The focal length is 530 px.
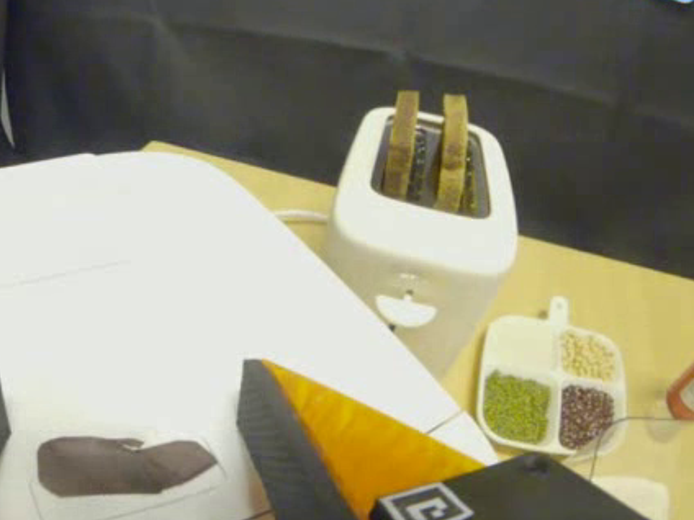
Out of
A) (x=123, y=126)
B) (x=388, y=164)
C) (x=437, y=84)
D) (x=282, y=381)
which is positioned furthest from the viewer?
(x=123, y=126)

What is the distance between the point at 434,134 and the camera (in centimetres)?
46.2

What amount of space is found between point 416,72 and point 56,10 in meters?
0.570

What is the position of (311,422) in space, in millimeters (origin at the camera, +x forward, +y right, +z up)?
(132, -6, -48)

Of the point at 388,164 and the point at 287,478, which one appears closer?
the point at 287,478

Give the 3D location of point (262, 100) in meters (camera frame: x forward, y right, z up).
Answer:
(0.718, -0.114, 0.260)

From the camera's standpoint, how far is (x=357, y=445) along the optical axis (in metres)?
0.121

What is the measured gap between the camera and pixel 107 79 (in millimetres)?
711

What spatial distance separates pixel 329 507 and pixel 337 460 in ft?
0.062

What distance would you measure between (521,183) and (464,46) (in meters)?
0.239

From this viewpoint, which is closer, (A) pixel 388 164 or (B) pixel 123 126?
(A) pixel 388 164

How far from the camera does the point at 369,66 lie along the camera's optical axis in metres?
0.671

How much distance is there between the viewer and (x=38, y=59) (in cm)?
69.5

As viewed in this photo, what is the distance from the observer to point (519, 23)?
0.613 meters

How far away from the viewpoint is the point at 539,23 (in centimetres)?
61.0

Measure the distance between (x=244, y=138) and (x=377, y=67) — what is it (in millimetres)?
237

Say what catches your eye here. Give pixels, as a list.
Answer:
- white rice cooker (74, 286)

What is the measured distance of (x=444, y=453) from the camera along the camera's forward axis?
0.116 metres
